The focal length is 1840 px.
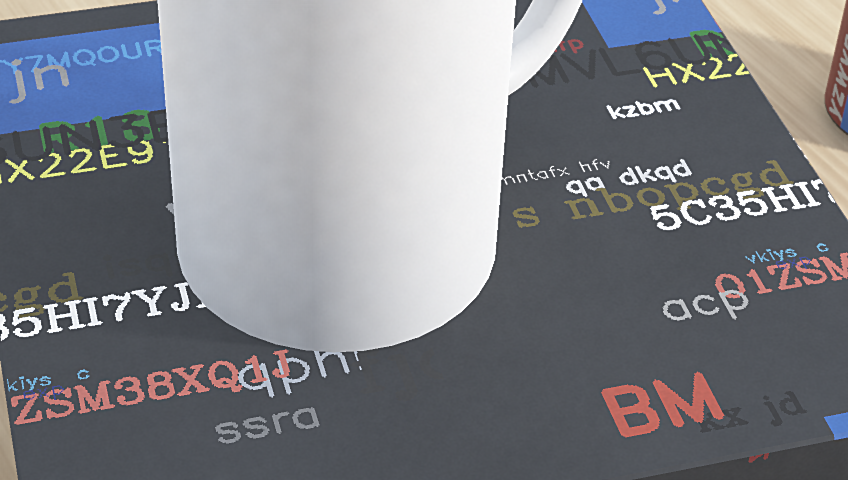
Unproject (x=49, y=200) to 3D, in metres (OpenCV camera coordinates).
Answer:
(-0.083, -0.009, 0.406)

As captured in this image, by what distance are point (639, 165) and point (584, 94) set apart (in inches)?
1.11

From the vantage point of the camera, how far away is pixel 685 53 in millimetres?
455

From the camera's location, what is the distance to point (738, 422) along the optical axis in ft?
1.195

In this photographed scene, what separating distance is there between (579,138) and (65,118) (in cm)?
12.0

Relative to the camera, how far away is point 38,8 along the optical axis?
68.9cm

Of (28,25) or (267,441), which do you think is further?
(28,25)

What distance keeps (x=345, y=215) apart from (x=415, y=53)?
38 mm

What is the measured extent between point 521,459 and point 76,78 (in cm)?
15.5

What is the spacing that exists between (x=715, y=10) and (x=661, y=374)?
35.5 cm

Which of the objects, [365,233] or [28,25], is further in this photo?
[28,25]

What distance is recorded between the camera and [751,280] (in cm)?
39.5

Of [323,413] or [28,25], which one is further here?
[28,25]

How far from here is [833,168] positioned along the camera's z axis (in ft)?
2.083

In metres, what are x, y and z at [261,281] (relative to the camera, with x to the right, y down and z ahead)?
(-0.032, 0.008, 0.366)

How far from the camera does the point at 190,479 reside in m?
0.349

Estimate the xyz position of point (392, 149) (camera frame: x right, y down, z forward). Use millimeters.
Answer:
(-6, -17, 341)

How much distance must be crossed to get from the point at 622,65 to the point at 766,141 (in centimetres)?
4.2

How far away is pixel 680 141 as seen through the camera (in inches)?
16.89

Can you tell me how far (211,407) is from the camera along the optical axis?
362 millimetres

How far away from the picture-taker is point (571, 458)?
1.167 ft
